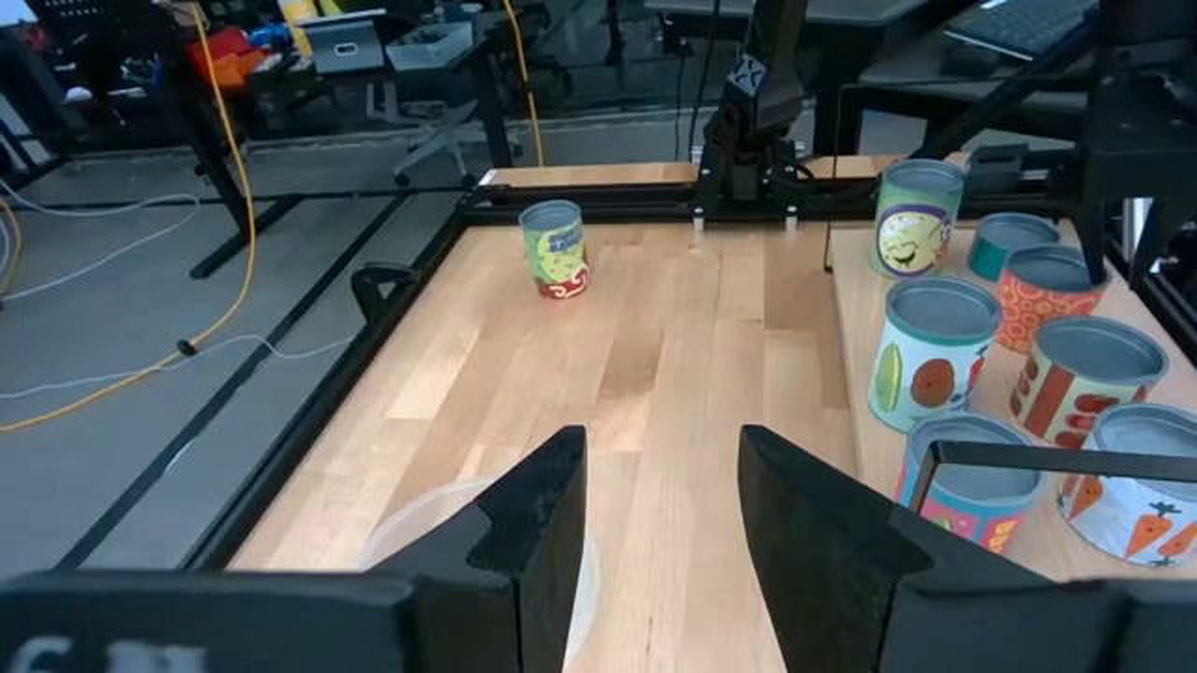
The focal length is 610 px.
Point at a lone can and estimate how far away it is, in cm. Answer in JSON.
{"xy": [552, 249], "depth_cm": 61.5}
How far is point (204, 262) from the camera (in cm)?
258.7
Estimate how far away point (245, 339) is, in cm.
216.1
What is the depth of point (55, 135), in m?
3.61
